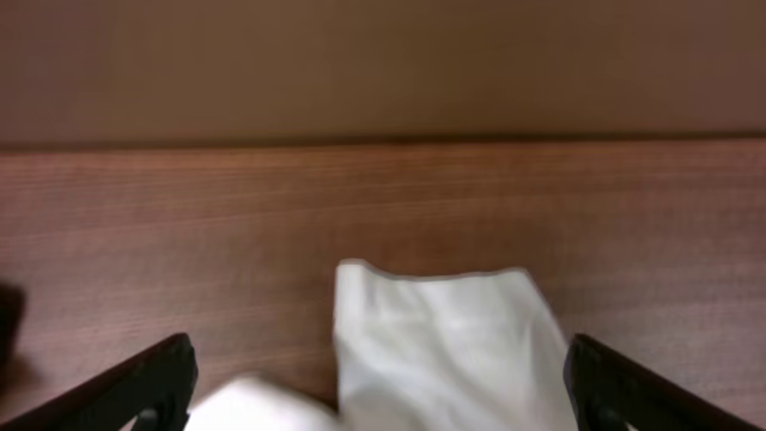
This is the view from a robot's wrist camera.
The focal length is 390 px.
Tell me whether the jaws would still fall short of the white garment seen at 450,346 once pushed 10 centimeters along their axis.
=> nope
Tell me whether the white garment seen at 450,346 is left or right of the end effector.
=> right
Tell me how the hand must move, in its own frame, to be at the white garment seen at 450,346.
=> right by 3.2 centimeters, then down by 6.4 centimeters, then forward by 6.7 centimeters
